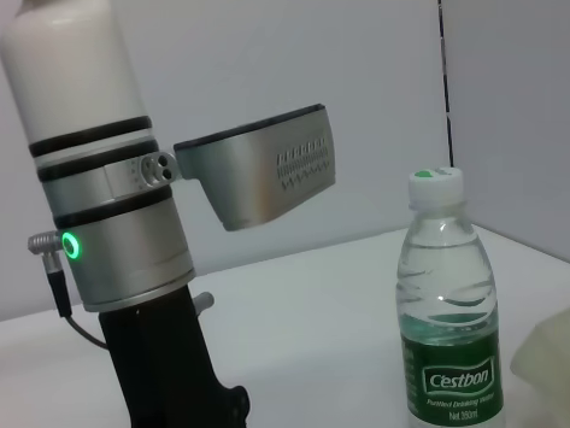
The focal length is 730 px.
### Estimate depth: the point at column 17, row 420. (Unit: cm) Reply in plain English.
It's about 58.9 centimetres away.

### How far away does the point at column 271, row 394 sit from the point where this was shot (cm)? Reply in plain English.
56.5 centimetres, roughly.

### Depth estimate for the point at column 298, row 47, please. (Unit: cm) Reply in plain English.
I'd say 85.3 centimetres.

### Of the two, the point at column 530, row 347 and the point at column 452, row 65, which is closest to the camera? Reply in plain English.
Should be the point at column 530, row 347.

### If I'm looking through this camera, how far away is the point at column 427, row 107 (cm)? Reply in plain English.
Roughly 91.3 centimetres.

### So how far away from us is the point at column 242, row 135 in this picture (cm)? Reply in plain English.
33.1 centimetres from the camera.

